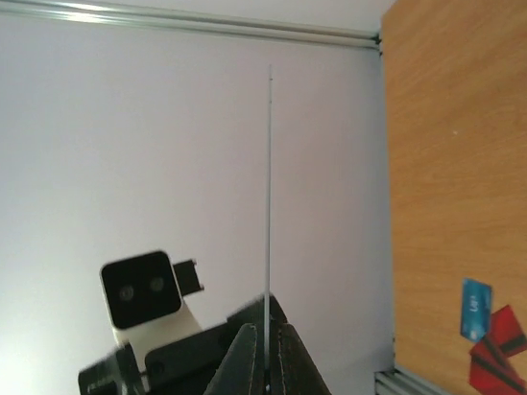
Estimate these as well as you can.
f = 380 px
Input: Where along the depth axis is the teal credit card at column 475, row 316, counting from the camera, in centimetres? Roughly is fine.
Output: Roughly 52 cm
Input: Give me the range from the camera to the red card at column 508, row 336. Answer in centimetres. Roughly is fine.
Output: Roughly 46 cm
